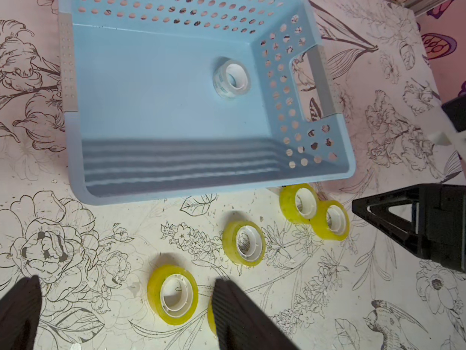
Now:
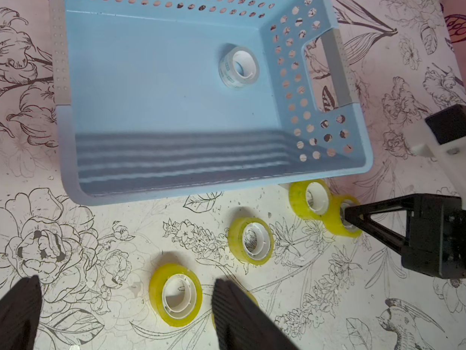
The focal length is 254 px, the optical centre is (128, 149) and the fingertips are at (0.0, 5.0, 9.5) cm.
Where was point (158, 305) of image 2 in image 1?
[157, 304]
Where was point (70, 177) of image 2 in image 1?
[77, 179]
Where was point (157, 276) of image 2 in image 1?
[155, 276]
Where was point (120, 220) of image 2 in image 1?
[120, 222]
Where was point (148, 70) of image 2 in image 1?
[147, 80]
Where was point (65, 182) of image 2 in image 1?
[73, 184]
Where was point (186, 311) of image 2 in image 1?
[183, 310]
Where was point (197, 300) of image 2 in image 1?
[193, 300]
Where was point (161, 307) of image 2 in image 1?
[159, 306]
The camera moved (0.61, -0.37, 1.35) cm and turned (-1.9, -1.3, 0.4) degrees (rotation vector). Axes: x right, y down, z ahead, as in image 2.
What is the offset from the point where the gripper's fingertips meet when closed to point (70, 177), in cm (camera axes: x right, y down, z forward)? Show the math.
Same point in image 1: (77, 179)
Lens distortion: small, but non-square pixels can throw off triangulation
Depth by eye ≈ 16.3 cm
Right of the camera = (x - centre x) * depth / focal length = (70 - 128) * 16.3 / 254 = -3.7 cm
Down from the camera = (y - centre y) * depth / focal length = (177 - 149) * 16.3 / 254 = 1.8 cm
Offset = (right, down, depth) - fingertips = (-3.7, 1.8, 16.3) - (0.0, 5.0, 9.5) = (-3.7, -3.2, 6.8) cm
If I closed now, would that point be between the fingertips? no
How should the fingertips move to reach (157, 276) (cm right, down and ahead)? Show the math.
Same point in image 1: (155, 276)
Lens distortion: small
Without the rotation = (155, 276) rotated by (1.9, 1.3, -0.4) degrees = (161, 266)
Disparity in y = 266 - 276 = -10 px
Pixels from centre = 266 - 149 = 117 px
Depth = (focal length * move down - pixels from centre * move ahead) / disparity = (254 * (-0.37) - 117 * 1.35) / (-10) = (-93.98 - 157.95) / (-10) = -251.93 / (-10) = 25.2 cm
Right of the camera ≈ 2.9 cm
Down from the camera ≈ 11.8 cm
Offset = (right, down, depth) - fingertips = (2.9, 11.8, 25.2) - (0.0, 5.0, 9.5) = (2.9, 6.8, 15.7) cm
If I closed now, would that point be between the fingertips? no
